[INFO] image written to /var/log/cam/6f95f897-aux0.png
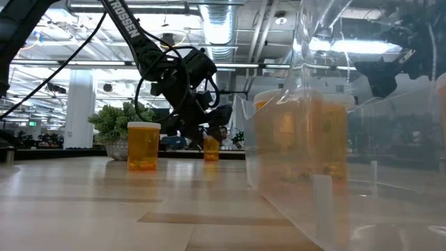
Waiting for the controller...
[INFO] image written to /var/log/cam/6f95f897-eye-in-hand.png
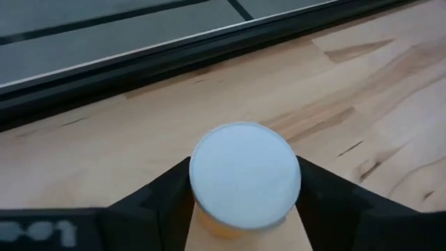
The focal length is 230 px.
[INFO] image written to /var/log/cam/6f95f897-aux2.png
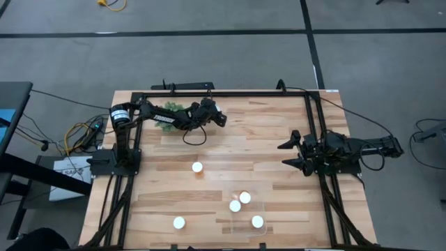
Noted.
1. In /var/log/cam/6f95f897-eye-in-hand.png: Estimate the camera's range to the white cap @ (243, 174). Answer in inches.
Around 3.4 inches.
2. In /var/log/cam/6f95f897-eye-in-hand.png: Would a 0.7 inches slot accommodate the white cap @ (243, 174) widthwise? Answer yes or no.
No
